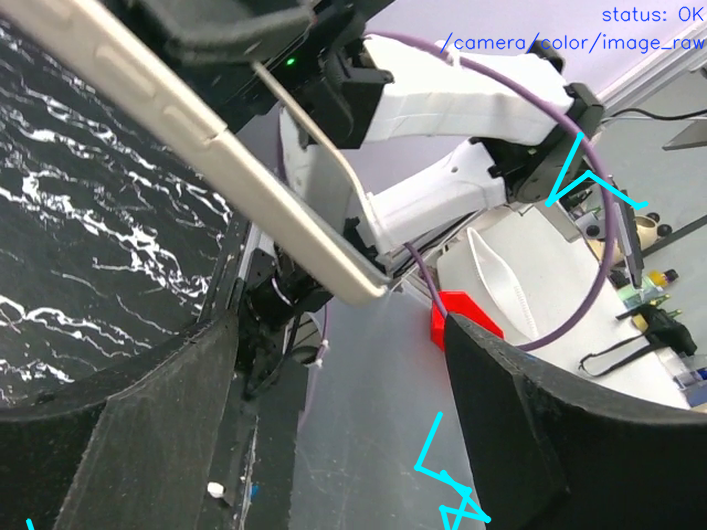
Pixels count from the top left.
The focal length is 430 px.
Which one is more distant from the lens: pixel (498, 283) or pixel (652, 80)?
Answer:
That would be pixel (498, 283).
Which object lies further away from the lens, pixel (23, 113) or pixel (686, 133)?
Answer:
Pixel (686, 133), it's more distant.
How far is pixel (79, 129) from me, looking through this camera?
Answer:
The camera is 20.4 in from pixel (79, 129).
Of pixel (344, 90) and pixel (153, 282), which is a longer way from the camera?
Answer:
Pixel (153, 282) is further away.
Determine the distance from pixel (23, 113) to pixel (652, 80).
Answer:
Around 32.4 in, point to point.
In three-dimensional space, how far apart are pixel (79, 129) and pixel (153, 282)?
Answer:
It's about 8.7 in.
